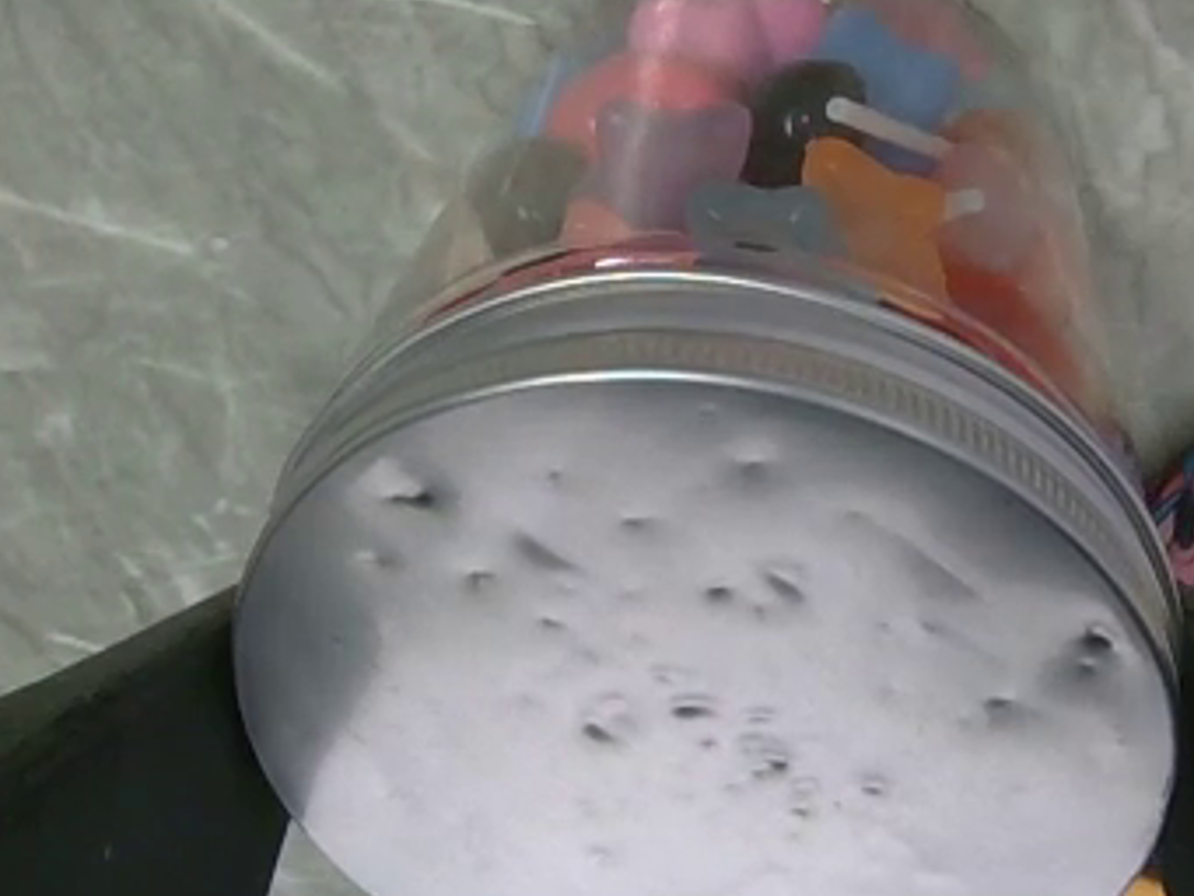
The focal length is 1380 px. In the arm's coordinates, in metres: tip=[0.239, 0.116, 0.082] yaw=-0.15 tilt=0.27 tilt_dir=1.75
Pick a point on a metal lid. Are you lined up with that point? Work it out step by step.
Metal lid: at (709, 635)
Spot straight below the gripper: (713, 608)
Error right in the picture ≈ 0.004 m
Error up in the picture ≈ 0.024 m
Picture right, in the arm's axes = (cos(yaw), sin(yaw)) = (cos(-0.15), sin(-0.15)) = (0.989, -0.149)
Picture up, in the arm's axes = (-sin(yaw), cos(yaw)) = (0.149, 0.989)
Move = error right × picture right + error up × picture up = 0.004 × (0.989, -0.149) + 0.024 × (0.149, 0.989) = (0.008, 0.023) m
Goal = tip + move = (0.239, 0.116) + (0.008, 0.023) = (0.247, 0.139) m
Length of the move = √(0.008² + 0.023²) = 0.024 m
Lined up (within 0.02 m)? 0.024 ≥ 0.02, so no
